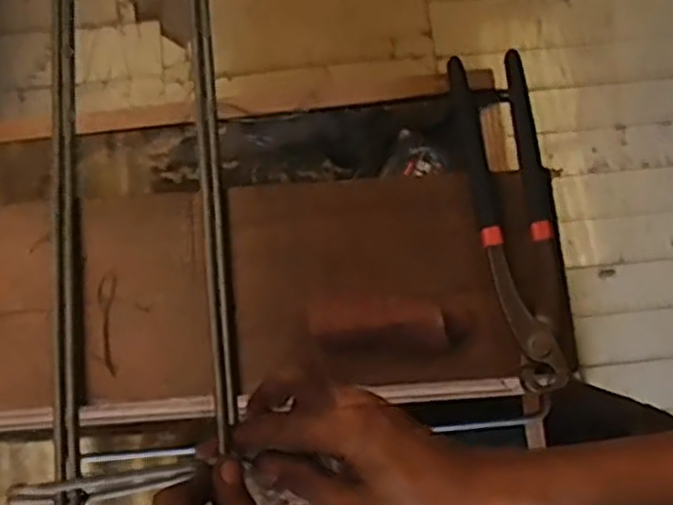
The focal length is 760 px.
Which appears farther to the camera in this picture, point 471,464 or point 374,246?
point 374,246

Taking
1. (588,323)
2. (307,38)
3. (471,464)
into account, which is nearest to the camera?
(471,464)

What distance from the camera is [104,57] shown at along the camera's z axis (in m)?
1.790

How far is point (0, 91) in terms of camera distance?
175.5cm

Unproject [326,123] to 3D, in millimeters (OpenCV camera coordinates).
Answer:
(-8, -111, 656)

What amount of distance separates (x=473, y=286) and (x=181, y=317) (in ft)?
0.591

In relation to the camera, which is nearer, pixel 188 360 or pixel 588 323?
pixel 188 360

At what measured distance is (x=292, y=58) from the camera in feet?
5.900

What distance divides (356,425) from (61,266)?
0.730ft

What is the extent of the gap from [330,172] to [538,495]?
1.141 feet

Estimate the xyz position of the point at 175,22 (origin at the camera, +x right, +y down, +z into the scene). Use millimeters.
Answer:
(-363, -518, 1742)

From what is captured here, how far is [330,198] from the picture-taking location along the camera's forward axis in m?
0.478

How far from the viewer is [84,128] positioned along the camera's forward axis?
669mm

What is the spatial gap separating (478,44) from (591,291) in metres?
0.605

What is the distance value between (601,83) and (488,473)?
4.902 feet

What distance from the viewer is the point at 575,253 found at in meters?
1.578

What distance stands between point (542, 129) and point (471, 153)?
1240mm

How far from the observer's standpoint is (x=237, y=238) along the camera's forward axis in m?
0.474

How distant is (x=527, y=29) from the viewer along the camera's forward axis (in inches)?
67.24

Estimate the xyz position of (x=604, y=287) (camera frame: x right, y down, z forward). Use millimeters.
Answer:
(556, 73, 1555)

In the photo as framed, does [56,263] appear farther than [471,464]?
Yes

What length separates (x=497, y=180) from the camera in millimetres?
480

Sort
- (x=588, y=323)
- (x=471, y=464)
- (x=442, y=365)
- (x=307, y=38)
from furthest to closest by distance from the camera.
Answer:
(x=307, y=38)
(x=588, y=323)
(x=442, y=365)
(x=471, y=464)
